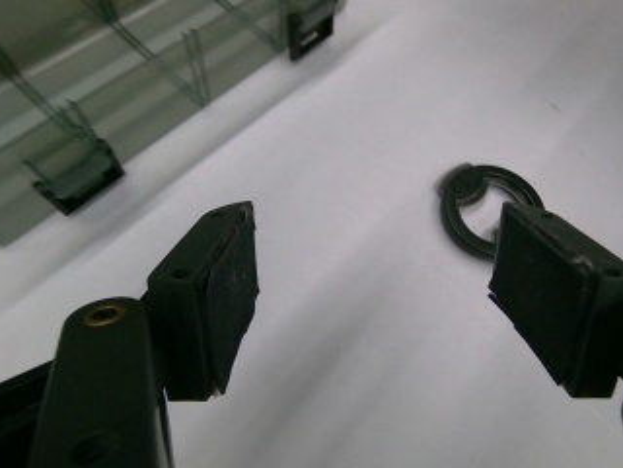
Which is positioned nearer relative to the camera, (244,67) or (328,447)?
(328,447)

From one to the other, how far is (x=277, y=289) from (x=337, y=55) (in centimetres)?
12.4

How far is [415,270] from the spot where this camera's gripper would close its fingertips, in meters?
0.07

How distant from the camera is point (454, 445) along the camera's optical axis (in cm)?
14.9

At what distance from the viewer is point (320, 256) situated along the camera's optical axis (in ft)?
0.57

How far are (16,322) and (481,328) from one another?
6.74 inches

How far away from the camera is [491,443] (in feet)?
0.49

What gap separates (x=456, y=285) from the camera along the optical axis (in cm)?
17.2

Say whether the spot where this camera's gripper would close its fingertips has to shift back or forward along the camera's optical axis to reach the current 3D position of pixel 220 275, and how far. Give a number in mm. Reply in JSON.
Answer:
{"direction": "back", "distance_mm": 31}

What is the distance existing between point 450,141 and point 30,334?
18.8 cm

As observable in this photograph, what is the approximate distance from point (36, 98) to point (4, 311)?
90 millimetres

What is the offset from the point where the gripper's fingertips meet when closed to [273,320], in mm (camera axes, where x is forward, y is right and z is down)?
(51, -34, 31)

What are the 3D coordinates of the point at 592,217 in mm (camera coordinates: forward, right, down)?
(190, 135, -8)

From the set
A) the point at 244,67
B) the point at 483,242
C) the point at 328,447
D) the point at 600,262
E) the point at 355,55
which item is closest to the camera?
the point at 600,262

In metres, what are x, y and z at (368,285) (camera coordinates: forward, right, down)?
(0.169, 0.023, 0.021)

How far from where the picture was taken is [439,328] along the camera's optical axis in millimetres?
165

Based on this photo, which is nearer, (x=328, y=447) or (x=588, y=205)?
(x=328, y=447)

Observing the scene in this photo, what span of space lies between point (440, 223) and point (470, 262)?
0.069 feet

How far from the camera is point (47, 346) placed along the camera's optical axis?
153 mm

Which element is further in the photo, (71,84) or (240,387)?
(71,84)

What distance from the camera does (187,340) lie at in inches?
2.88

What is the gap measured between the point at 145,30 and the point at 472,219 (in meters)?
0.18

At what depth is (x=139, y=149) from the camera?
179mm

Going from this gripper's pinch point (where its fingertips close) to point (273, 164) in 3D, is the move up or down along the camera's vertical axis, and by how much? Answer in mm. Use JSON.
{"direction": "up", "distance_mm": 32}

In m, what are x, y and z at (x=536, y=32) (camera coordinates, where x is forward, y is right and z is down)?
(0.234, 0.131, -0.118)

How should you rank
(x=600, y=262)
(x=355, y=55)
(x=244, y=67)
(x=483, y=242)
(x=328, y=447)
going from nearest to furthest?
1. (x=600, y=262)
2. (x=328, y=447)
3. (x=483, y=242)
4. (x=244, y=67)
5. (x=355, y=55)

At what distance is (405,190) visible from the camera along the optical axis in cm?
18.7
